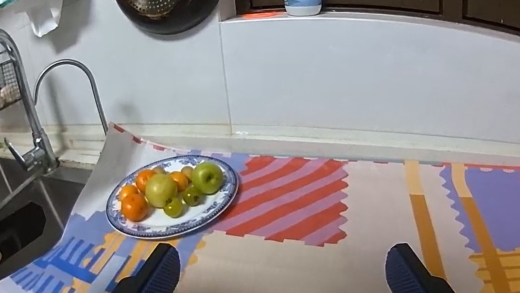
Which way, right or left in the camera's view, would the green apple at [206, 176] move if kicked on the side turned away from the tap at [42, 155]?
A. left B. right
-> A
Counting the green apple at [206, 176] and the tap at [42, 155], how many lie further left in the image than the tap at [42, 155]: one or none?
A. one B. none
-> B
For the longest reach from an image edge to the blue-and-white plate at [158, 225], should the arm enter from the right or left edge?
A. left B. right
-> B
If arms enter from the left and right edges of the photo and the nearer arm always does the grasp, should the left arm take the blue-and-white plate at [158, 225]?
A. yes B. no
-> A
